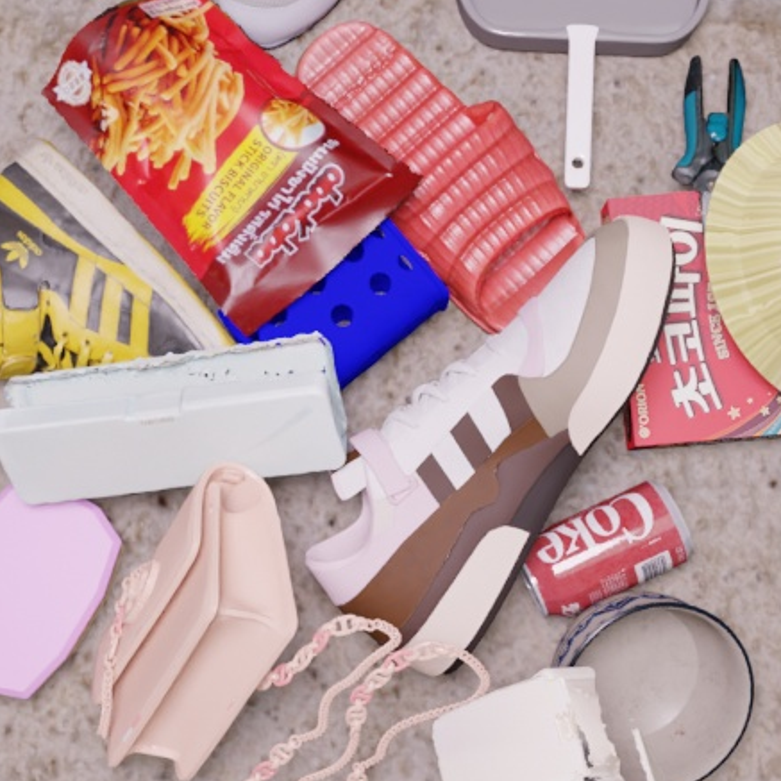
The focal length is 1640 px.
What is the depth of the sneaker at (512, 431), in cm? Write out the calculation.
Edge pixels: (622, 219), (376, 619)
Actual size across the line of sight ~ 27.1 cm
Size in the image = sqrt((622 - 376)**2 + (619 - 219)**2) = 470 px
Distance from the camera = focal length * actual size / size in the image = 1640 * 27.1 / 470 = 94.6 cm
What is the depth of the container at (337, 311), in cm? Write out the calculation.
Edge pixels: (246, 342), (389, 219)
Actual size across the line of sight ~ 11.4 cm
Size in the image = sqrt((389 - 246)**2 + (342 - 219)**2) = 189 px
Distance from the camera = focal length * actual size / size in the image = 1640 * 11.4 / 189 = 98.9 cm
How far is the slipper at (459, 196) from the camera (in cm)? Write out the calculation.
Edge pixels: (336, 25), (535, 295)
Actual size across the line of sight ~ 20.8 cm
Size in the image = sqrt((535 - 336)**2 + (295 - 25)**2) = 335 px
Distance from the camera = focal length * actual size / size in the image = 1640 * 20.8 / 335 = 101.8 cm
